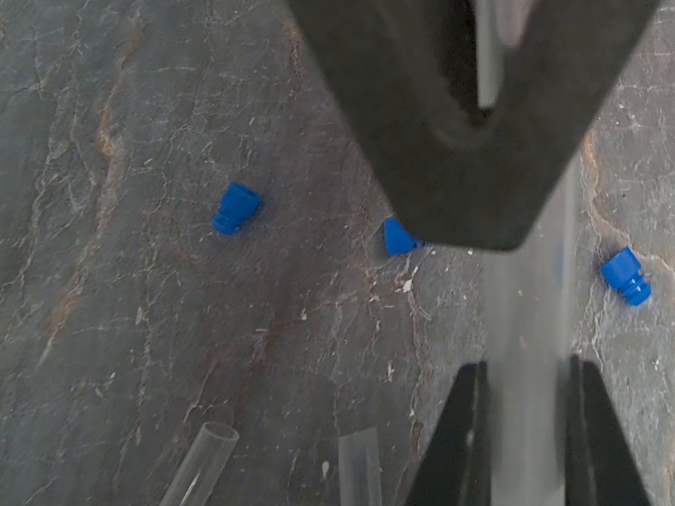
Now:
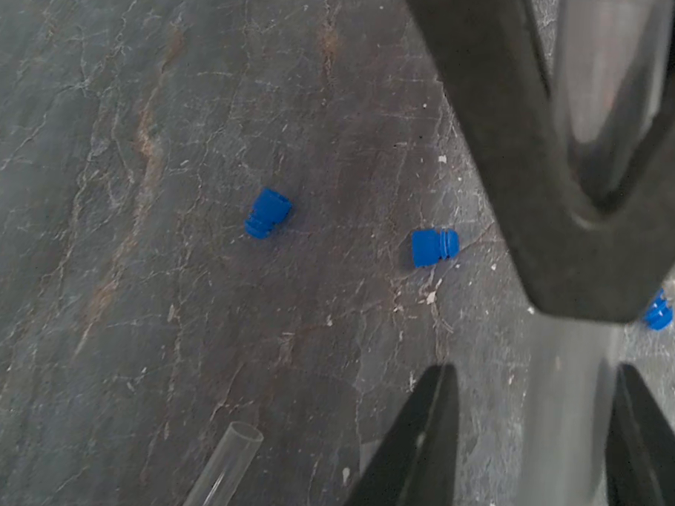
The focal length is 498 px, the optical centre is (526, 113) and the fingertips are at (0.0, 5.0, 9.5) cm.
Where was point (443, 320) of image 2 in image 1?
[420, 308]
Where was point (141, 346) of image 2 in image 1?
[108, 351]
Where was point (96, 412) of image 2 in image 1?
[63, 421]
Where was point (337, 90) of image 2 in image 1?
[304, 81]
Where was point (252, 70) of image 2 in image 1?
[216, 64]
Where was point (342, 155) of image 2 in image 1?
[312, 146]
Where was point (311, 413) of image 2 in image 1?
[288, 409]
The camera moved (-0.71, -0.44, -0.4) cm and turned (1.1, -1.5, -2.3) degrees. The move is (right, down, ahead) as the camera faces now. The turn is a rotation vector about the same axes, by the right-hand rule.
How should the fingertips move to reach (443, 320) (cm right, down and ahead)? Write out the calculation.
In image 1: (420, 308)
Lens distortion: small
With the camera's turn undone = (420, 308) rotated by (-1.1, 1.5, 2.3) degrees = (425, 314)
Shift in x = 425 - 443 = -18 px
Pixels from centre = 425 - 526 = -101 px
Depth = (focal length × move right - pixels from centre × move ahead) / shift = (498 × (-0.71) - (-101) × (-0.4)) / (-18) = (-353.58 - 40.4) / (-18) = -393.98 / (-18) = 21.9 cm
Right of the camera ≈ -3.7 cm
Down from the camera ≈ 8.5 cm
From the fingertips = (right, down, depth) - fingertips = (-3.7, 8.5, 21.9) - (0.0, 5.0, 9.5) = (-3.7, 3.5, 12.4) cm
Between the fingers? no
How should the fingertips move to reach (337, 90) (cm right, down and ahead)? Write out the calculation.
In image 1: (304, 81)
Lens distortion: small
With the camera's turn undone = (304, 81) rotated by (-1.1, 1.5, 2.3) degrees = (321, 82)
Shift in x = 321 - 337 = -16 px
Pixels from centre = 321 - 526 = -205 px
Depth = (focal length × move right - pixels from centre × move ahead) / shift = (498 × (-0.71) - (-205) × (-0.4)) / (-16) = (-353.58 - 82) / (-16) = -435.58 / (-16) = 27.2 cm
Right of the camera = (x - centre x) × depth / focal length = (337 - 526) × 27.2 / 498 = -10.3 cm
Down from the camera = (y - centre y) × depth / focal length = (90 - 113) × 27.2 / 498 = -1.3 cm
From the fingertips = (right, down, depth) - fingertips = (-10.3, -1.3, 27.2) - (0.0, 5.0, 9.5) = (-10.3, -6.3, 17.7) cm
Between the fingers? no
